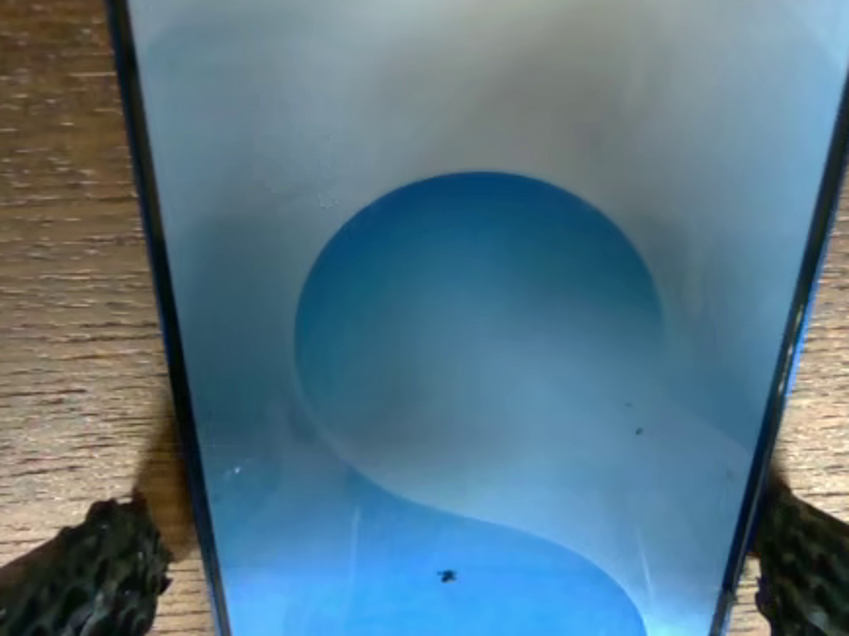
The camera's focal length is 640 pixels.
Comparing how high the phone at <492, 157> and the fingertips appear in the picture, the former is higher.
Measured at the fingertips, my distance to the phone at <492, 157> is 2.2 inches.
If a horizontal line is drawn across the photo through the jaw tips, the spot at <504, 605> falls below it.
